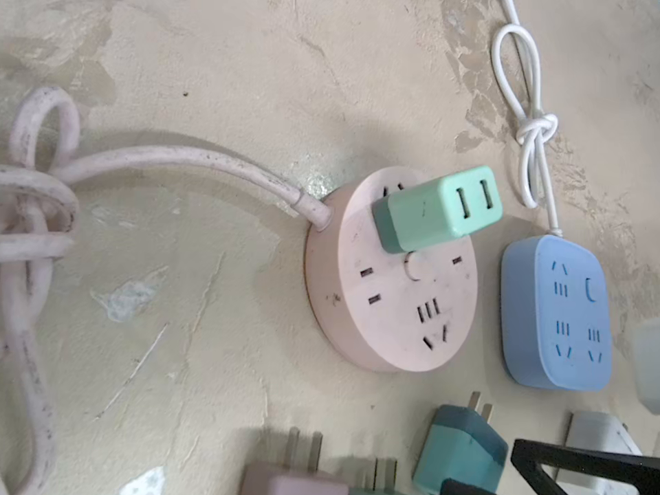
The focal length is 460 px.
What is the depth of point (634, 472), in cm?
21.4
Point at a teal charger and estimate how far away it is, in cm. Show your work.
Position in the image: (463, 452)
Endpoints: (427, 435), (505, 462)
Size in pixels = √((505 − 427)² + (462 − 435)²) = 83 px
Real size ≈ 4.6 cm
Depth = focal length × real size / size in pixels = 460 × 4.6 / 83 = 25.5 cm
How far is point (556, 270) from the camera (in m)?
0.318
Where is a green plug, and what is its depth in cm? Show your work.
Position in the image: (426, 214)
Endpoints: (378, 229), (499, 192)
Size in pixels = √((499 − 378)² + (229 − 192)²) = 127 px
Real size ≈ 5.7 cm
Depth = focal length × real size / size in pixels = 460 × 5.7 / 127 = 20.6 cm
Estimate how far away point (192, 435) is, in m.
0.191
